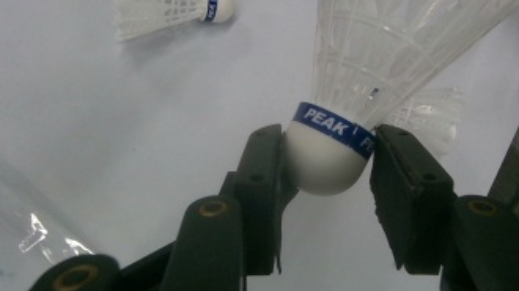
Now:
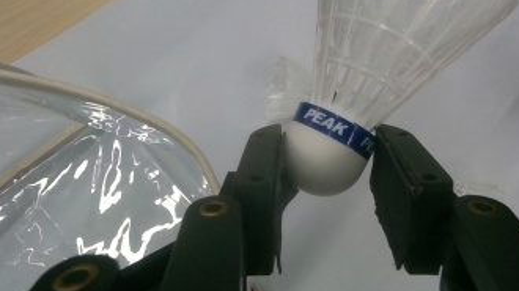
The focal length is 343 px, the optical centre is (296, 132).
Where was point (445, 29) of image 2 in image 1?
moved
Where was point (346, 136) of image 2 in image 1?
moved
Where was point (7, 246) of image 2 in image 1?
out of view
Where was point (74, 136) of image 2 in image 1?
out of view
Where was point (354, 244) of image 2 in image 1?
hidden
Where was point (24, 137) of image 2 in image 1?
out of view
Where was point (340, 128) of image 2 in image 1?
moved
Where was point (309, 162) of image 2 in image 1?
moved
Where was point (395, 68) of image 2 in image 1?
moved
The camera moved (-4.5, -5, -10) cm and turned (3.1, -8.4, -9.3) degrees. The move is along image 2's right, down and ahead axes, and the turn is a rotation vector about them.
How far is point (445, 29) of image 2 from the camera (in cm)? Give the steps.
In image 1: it moved, so can't triangulate
Estimated depth ≈ 9.2 cm
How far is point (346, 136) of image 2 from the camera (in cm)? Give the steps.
In image 1: it moved, so can't triangulate
Estimated depth ≈ 9.5 cm
